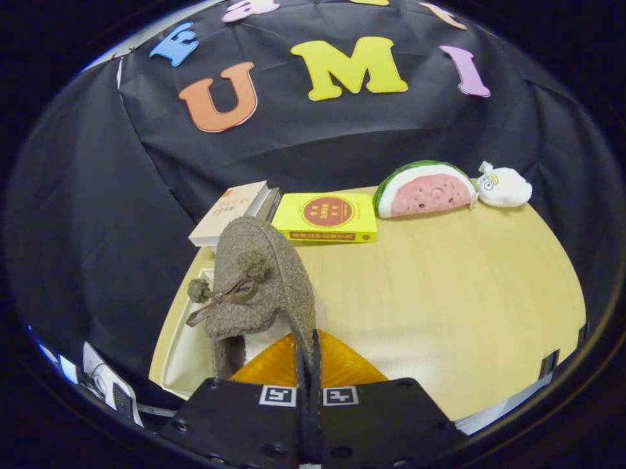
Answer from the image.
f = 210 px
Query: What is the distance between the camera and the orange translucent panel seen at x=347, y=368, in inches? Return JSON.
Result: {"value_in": 3.4}
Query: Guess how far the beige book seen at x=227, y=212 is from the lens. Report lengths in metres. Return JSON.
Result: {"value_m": 0.561}
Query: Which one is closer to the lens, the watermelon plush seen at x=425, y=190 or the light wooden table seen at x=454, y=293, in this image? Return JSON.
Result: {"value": "light wooden table"}
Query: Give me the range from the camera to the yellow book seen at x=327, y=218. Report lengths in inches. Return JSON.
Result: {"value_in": 20.5}
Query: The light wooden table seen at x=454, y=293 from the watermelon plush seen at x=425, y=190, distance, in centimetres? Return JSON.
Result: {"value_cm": 29.7}
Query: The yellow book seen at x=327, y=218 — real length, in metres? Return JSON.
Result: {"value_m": 0.258}
